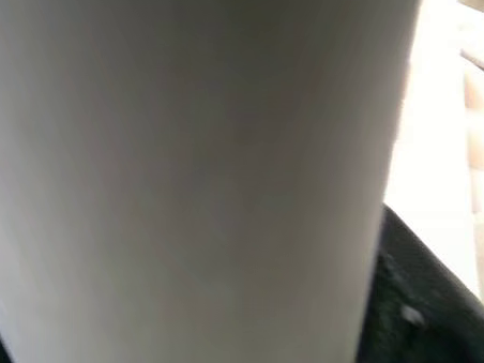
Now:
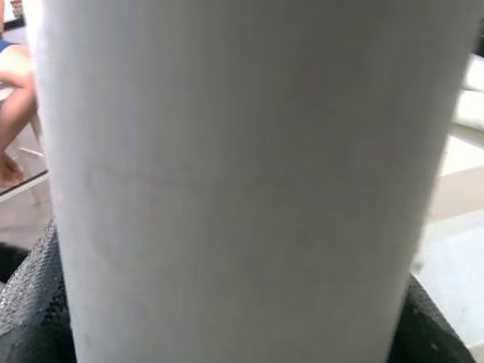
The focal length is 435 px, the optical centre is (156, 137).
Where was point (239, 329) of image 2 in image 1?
out of view
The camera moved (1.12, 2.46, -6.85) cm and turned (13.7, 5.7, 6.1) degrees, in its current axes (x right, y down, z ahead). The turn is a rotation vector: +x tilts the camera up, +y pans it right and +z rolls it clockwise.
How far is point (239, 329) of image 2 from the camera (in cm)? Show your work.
Match in image 1: out of view, so can't triangulate
Depth ≈ 5.4 cm
